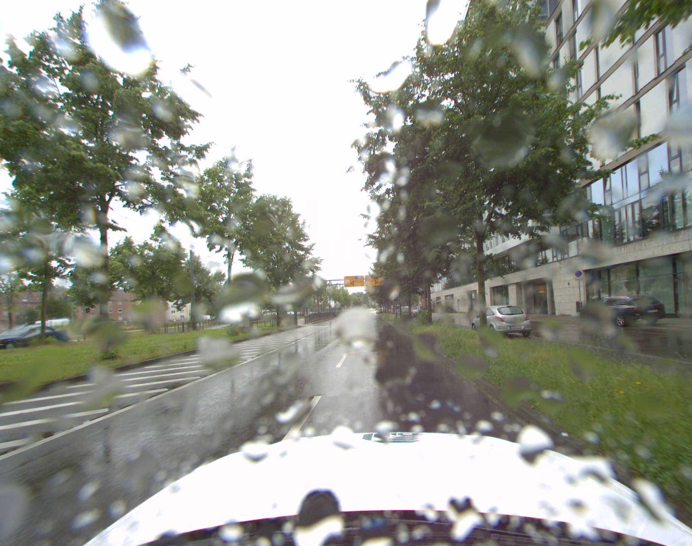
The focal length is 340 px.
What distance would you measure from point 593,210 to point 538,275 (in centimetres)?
2607

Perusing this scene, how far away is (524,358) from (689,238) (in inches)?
672

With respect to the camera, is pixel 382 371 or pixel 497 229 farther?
pixel 382 371

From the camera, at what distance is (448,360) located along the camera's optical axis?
8.99 metres

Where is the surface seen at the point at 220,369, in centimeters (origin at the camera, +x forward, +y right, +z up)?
(944, -332, -261)

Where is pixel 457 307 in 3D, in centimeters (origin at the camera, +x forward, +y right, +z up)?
(6235, 2149, -650)

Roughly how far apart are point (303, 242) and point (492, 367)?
25.0 meters

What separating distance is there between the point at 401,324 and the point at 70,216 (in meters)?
19.9

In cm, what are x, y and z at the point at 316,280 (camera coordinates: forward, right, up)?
(5168, -413, -127)

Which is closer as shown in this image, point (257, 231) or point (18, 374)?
point (18, 374)

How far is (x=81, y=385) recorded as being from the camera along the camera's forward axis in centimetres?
813

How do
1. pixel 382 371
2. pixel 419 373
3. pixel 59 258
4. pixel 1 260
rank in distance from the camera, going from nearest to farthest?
1. pixel 419 373
2. pixel 1 260
3. pixel 59 258
4. pixel 382 371

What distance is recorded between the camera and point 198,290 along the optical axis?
61.7 m

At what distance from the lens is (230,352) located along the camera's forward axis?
14097mm

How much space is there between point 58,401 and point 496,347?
30.2 feet

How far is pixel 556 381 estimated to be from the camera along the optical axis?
456 cm

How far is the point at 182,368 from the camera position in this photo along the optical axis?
10160mm

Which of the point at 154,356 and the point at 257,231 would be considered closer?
the point at 154,356

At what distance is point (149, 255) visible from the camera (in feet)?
104

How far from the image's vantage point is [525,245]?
107ft

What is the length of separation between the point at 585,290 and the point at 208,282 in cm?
5711

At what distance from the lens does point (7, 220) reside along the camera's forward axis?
863 inches

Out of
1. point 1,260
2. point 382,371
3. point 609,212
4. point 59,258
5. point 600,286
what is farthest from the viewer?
point 382,371
